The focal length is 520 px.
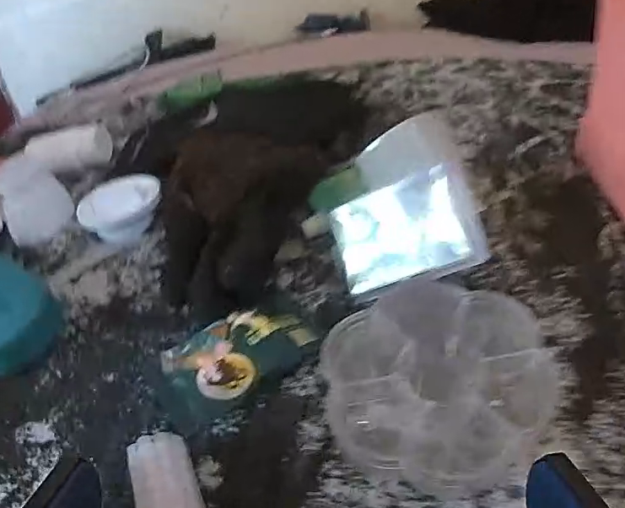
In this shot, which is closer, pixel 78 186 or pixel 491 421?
pixel 491 421

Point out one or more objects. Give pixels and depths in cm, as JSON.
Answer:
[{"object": "shiny packet", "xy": [406, 227], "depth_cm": 25.5}]

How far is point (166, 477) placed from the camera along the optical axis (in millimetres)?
182

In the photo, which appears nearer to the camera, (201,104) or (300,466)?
(300,466)

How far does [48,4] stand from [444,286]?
859 millimetres

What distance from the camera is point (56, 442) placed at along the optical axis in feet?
0.75

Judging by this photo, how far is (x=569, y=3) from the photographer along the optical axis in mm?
548

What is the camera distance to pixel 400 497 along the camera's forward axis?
0.19 metres

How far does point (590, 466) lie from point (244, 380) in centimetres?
16.0

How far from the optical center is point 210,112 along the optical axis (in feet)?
1.36

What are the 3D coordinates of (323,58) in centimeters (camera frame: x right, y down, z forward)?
(1.3, -22.9, 57.8)

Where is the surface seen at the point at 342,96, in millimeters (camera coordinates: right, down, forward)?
(24, -130, 414)

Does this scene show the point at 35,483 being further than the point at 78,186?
No

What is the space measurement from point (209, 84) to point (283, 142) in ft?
0.72

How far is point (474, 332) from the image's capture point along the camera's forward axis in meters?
0.23

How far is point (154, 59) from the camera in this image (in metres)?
0.74

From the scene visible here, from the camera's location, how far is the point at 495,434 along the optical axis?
20.1cm

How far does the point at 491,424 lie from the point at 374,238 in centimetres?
10.9
